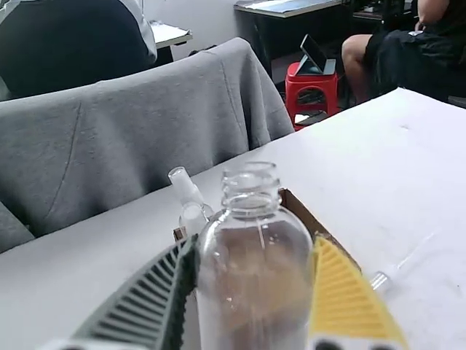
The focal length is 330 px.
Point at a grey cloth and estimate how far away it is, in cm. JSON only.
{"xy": [86, 149], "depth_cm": 45.9}
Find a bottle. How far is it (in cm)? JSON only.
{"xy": [188, 193], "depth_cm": 32.6}
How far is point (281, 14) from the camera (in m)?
1.682
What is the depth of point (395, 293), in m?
0.341
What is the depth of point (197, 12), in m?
2.085
